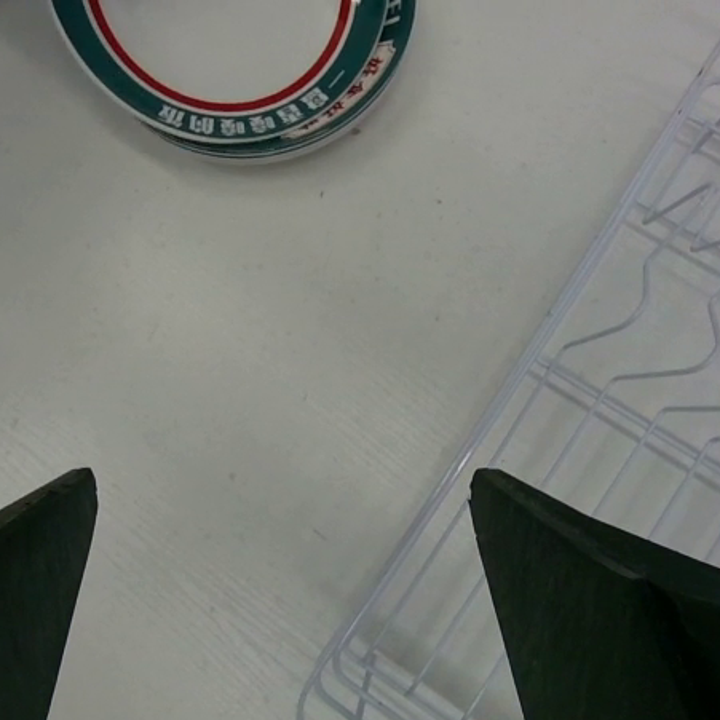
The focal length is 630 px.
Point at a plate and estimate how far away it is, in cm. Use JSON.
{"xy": [208, 71], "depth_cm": 41.3}
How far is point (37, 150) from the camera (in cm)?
41.8
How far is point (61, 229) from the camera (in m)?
0.408
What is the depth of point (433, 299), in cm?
37.9
